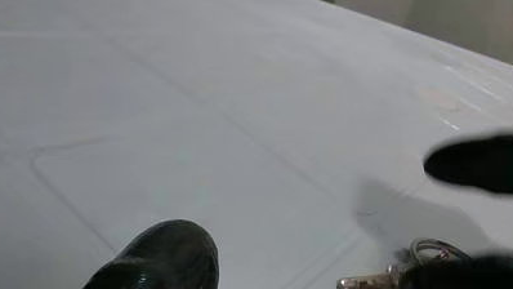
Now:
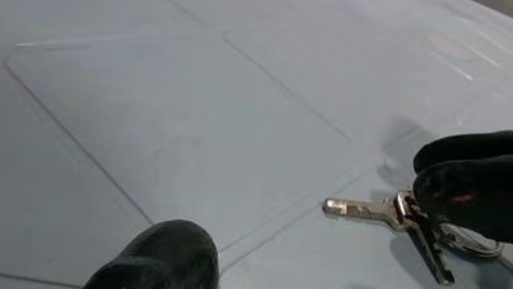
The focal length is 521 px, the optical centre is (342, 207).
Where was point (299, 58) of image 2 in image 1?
[294, 127]
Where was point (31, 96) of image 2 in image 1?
[55, 194]
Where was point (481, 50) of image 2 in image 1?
[466, 98]
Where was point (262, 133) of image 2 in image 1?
[264, 208]
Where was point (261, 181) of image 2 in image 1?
[265, 256]
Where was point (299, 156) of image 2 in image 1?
[299, 228]
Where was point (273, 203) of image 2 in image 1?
[278, 277]
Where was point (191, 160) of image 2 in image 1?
hidden
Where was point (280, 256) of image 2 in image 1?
out of view
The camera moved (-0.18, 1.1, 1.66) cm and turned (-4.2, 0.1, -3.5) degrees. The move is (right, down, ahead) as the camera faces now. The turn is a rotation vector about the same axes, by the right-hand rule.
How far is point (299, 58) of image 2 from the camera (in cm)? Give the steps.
In image 1: (294, 127)
Lens distortion: small
With the camera's turn undone = (294, 127) rotated by (4.2, -0.1, 3.5) degrees = (299, 85)
Disparity in y = 85 - 58 = 27 px
Pixels from centre = 85 - 207 = -122 px
Depth = (focal length × move down - pixels from centre × move ahead) / disparity = (521 × 1.1 - (-122) × 1.66) / 27 = (573.1 - (-202.52)) / 27 = 775.62 / 27 = 28.7 cm
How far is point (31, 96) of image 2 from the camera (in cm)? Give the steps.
In image 1: (55, 194)
Lens distortion: small
With the camera's turn undone = (55, 194) rotated by (4.2, -0.1, 3.5) degrees = (55, 138)
Disparity in y = 138 - 96 = 42 px
Pixels from centre = 138 - 207 = -69 px
Depth = (focal length × move down - pixels from centre × move ahead) / disparity = (521 × 1.1 - (-69) × 1.66) / 42 = (573.1 - (-114.54)) / 42 = 687.64 / 42 = 16.4 cm
